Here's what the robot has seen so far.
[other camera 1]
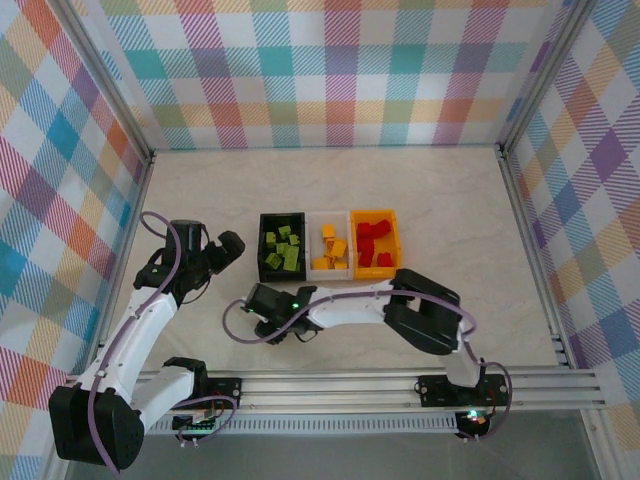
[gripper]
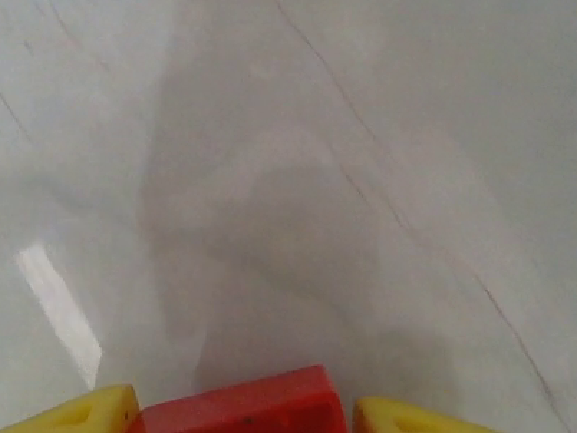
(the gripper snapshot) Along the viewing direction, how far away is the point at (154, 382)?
4.0 inches
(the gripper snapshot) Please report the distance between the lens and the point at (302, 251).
4.0 inches
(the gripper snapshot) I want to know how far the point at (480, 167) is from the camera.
4.0 inches
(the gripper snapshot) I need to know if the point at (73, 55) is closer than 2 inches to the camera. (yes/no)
No
